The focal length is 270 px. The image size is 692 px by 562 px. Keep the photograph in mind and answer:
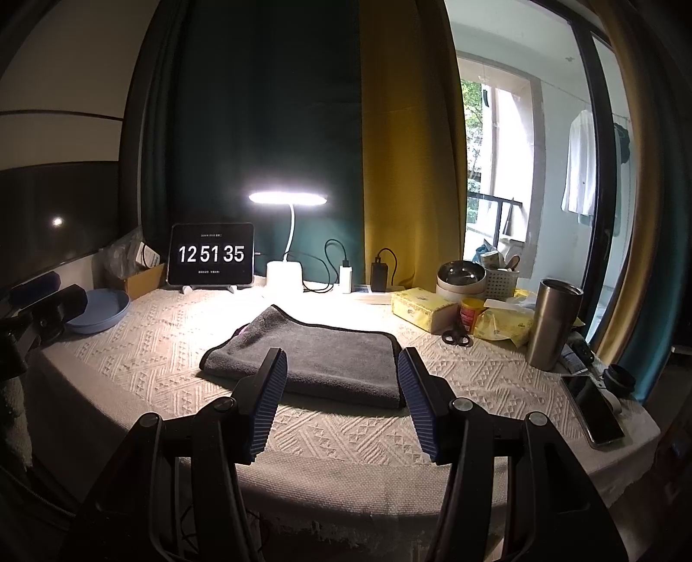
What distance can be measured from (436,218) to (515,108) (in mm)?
2330

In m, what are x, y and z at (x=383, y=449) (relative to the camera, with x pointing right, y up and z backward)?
(0.044, -0.185, -0.251)

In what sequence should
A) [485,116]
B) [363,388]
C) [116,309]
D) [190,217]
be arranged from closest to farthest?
[363,388]
[116,309]
[190,217]
[485,116]

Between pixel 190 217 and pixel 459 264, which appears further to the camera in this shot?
pixel 190 217

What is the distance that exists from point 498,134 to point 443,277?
8.226 feet

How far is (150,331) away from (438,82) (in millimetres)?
857

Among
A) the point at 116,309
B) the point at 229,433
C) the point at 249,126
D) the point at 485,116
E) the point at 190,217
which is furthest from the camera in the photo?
the point at 485,116

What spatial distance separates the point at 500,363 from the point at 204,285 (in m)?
0.707

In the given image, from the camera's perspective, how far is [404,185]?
61.8cm

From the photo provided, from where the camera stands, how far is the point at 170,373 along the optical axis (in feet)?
1.083

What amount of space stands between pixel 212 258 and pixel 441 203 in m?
0.613

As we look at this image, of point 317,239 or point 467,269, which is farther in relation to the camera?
point 317,239

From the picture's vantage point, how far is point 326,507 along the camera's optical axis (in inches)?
7.01

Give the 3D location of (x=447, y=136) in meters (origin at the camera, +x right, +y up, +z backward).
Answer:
(0.254, 0.356, -0.545)

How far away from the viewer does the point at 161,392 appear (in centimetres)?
28.8

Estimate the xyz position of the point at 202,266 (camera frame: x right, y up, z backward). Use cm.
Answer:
(-38.1, 4.3, -64.9)

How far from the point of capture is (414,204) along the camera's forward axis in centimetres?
61.8

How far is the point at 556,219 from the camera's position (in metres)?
1.786

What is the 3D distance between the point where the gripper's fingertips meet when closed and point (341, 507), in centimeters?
17.6

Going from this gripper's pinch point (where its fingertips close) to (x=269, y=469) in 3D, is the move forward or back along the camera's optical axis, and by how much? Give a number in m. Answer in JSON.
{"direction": "forward", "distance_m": 0.084}

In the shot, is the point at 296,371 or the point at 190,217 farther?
the point at 190,217

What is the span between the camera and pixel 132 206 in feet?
1.953

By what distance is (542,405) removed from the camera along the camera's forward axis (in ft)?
0.917

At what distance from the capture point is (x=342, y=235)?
2.257 feet

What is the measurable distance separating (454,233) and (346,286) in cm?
31.0

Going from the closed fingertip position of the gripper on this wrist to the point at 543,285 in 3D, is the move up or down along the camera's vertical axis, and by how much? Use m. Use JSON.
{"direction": "up", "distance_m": 0.030}

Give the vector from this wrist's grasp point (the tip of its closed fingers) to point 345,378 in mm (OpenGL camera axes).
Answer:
(2, -94, -217)
